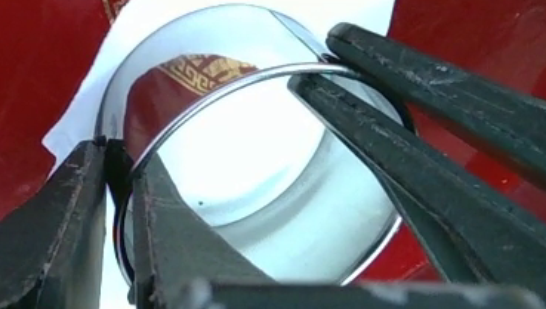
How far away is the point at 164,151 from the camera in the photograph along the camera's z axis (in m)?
0.164

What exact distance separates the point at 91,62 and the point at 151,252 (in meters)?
0.075

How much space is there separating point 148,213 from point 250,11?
7.3 cm

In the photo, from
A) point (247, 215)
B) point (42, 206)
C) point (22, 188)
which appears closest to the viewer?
point (42, 206)

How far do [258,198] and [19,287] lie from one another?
12.8 cm

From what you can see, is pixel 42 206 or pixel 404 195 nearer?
pixel 42 206

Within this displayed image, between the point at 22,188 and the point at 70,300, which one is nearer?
the point at 70,300

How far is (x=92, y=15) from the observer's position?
0.139 meters

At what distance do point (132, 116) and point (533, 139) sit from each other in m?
0.077

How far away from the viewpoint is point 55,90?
0.145m

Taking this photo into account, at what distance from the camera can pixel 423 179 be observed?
123 mm

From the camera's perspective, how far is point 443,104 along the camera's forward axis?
12.5 centimetres

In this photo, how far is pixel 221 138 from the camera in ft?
0.567

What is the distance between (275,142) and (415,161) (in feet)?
0.210

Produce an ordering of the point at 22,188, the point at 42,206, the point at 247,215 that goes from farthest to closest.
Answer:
the point at 247,215, the point at 22,188, the point at 42,206

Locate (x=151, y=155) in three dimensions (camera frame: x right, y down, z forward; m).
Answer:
(-0.025, 0.000, 0.128)

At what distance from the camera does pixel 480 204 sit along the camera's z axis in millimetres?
118

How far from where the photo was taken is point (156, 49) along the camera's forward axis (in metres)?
0.148

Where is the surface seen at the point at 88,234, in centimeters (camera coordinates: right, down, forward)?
(-2.9, 1.3, 9.9)

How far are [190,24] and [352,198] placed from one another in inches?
2.74

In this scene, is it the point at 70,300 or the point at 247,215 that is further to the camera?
the point at 247,215

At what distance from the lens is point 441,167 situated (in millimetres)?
123

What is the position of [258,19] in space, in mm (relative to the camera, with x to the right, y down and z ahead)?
(-4, -33, 156)
